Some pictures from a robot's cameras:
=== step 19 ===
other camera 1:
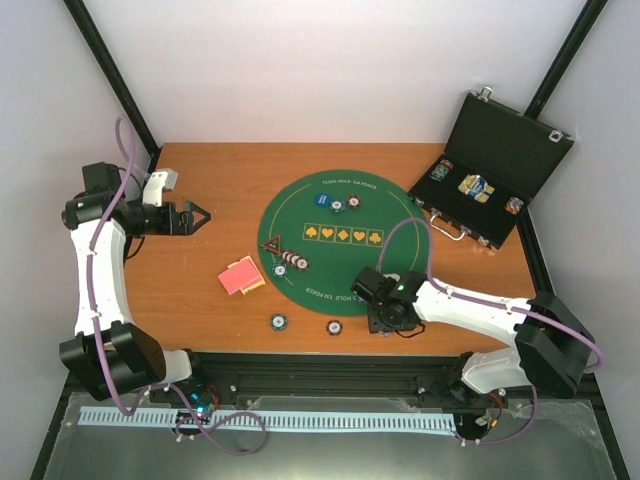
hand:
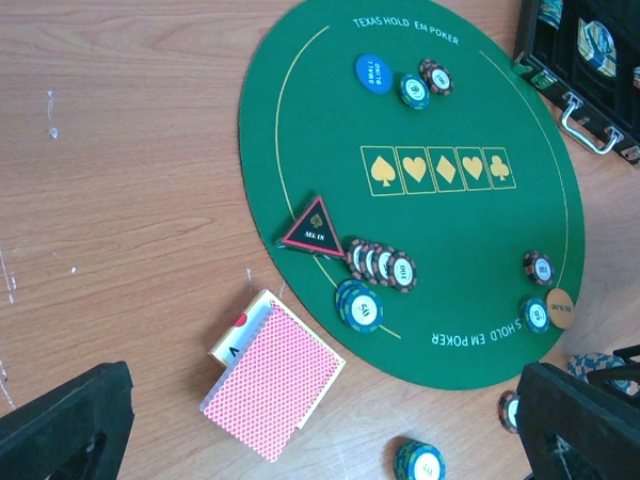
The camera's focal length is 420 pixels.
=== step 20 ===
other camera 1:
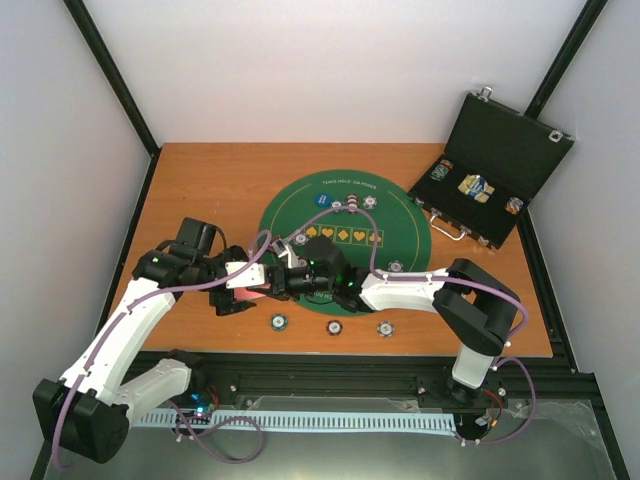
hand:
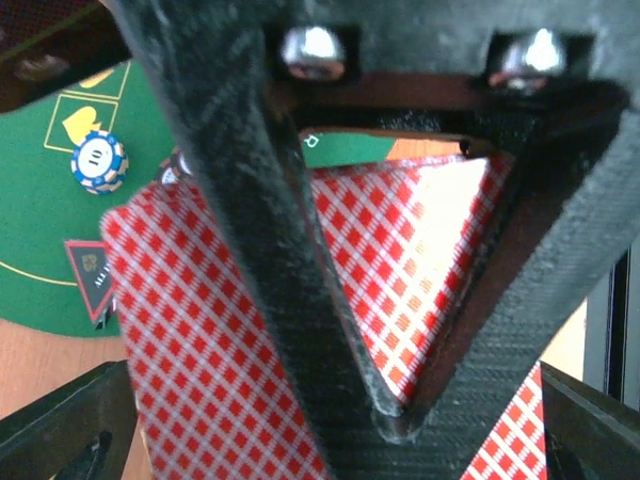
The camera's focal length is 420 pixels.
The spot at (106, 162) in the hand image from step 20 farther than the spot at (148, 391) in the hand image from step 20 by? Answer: 0.215 m
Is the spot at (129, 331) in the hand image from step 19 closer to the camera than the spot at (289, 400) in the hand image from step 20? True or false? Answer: false
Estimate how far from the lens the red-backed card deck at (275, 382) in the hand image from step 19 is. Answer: 0.306 m
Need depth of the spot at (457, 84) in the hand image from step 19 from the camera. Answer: 0.529 m
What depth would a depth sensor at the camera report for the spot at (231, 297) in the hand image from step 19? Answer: 0.340 m
